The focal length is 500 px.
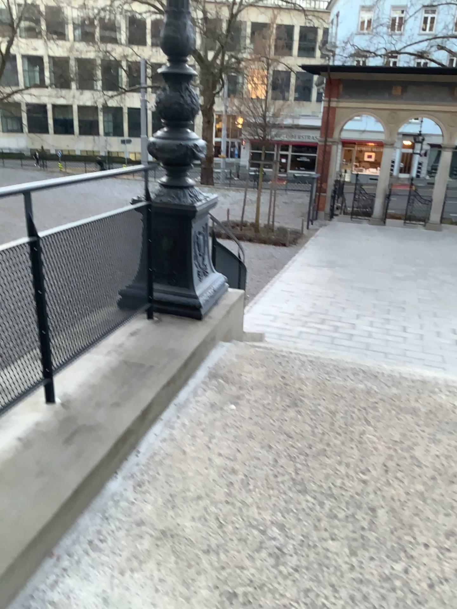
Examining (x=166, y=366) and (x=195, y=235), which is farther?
(x=195, y=235)

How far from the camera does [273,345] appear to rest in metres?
3.59

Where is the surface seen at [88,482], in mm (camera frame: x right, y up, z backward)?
(-561, -745, -2023)

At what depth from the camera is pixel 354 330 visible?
3.97 m

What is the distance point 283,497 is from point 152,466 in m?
0.59

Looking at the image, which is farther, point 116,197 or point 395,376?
point 395,376

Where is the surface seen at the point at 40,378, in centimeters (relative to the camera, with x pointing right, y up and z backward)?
(-81, -35, -219)

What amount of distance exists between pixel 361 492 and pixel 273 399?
0.79m

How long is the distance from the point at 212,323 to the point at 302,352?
0.66 metres

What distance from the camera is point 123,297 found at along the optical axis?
309 cm

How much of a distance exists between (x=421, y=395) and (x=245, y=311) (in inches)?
66.7

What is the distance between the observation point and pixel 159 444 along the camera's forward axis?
2.38 meters

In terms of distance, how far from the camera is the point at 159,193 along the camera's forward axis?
3.30m

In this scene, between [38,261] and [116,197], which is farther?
[116,197]

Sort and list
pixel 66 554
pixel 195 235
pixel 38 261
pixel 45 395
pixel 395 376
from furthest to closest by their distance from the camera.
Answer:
1. pixel 195 235
2. pixel 395 376
3. pixel 45 395
4. pixel 38 261
5. pixel 66 554

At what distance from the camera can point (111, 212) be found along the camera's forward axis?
2.73 meters

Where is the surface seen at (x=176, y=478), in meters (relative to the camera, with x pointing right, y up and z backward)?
(-0.22, -0.78, -2.17)

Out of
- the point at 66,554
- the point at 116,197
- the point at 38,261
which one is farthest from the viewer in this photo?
the point at 116,197

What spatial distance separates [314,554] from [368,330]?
241cm

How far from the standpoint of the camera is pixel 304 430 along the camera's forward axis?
254 cm

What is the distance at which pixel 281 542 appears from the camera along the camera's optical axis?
186 centimetres

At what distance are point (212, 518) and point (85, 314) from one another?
1223 millimetres

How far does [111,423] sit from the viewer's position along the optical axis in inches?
89.0
